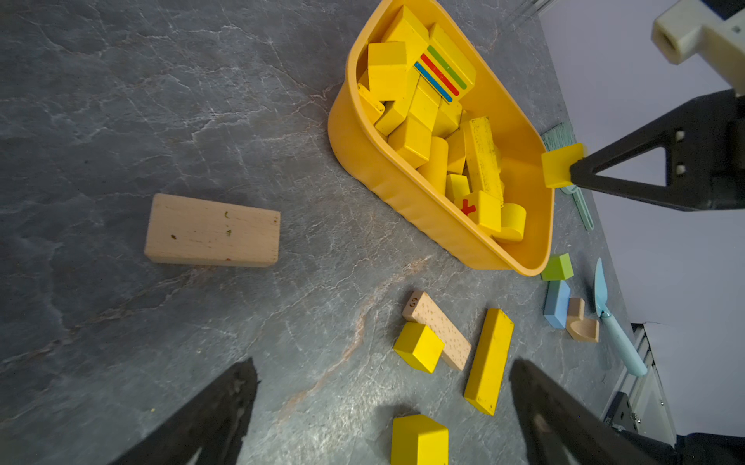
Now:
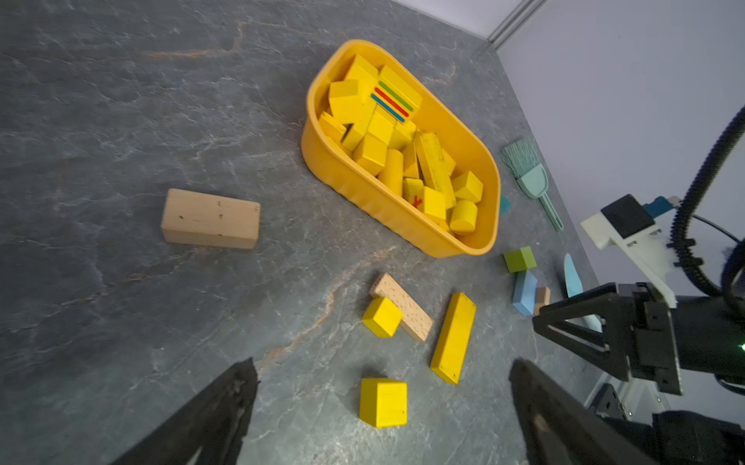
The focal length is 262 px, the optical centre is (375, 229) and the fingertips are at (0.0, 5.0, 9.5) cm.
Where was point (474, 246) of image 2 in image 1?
[527, 265]
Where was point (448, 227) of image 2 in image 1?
[492, 234]
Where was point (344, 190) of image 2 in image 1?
[381, 189]
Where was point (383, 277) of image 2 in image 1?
[421, 297]
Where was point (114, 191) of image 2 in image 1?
[75, 190]
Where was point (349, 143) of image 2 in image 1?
[384, 127]
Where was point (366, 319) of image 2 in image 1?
[402, 351]
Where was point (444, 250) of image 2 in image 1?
[490, 264]
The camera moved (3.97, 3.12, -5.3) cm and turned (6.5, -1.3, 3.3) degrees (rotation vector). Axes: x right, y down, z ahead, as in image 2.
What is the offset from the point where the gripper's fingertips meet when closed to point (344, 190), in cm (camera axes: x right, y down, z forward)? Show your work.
Match in image 1: (381, 189)
Lens distortion: small
Corrected for the turn = (381, 189) rotated by (-6.5, 1.3, -3.3) degrees = (385, 219)
Parallax in x = 385 - 344 = 41 px
Pixels from centre = 385 - 375 = 10 px
Depth = (focal length * move right - pixels from centre * move ahead) / parallax = (262 * 3.97 - 10 * (-5.3)) / 41 = (1040.14 - (-53)) / 41 = 1093.14 / 41 = 26.7 cm
Right of the camera ≈ -3.1 cm
Down from the camera ≈ -3.7 cm
From the fingertips = (right, down, depth) - fingertips = (-3.1, -3.7, 26.7) - (0.0, 5.0, 9.5) = (-3.1, -8.7, 17.2) cm
If I closed now, would that point be between the fingertips? no
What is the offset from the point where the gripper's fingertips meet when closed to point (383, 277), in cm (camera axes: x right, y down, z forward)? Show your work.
Match in image 1: (421, 297)
Lens distortion: small
Corrected for the turn = (421, 297) rotated by (-6.5, 1.3, -3.3) degrees = (434, 327)
Parallax in x = 434 - 383 = 51 px
Pixels from centre = 434 - 375 = 59 px
Depth = (focal length * move right - pixels from centre * move ahead) / parallax = (262 * 3.97 - 59 * (-5.3)) / 51 = (1040.14 - (-312.7)) / 51 = 1352.84 / 51 = 26.5 cm
Right of the camera ≈ 0.8 cm
Down from the camera ≈ 4.6 cm
From the fingertips = (right, down, depth) - fingertips = (0.8, 4.6, 26.5) - (0.0, 5.0, 9.5) = (0.8, -0.4, 17.0) cm
If I closed now, would that point be between the fingertips? no
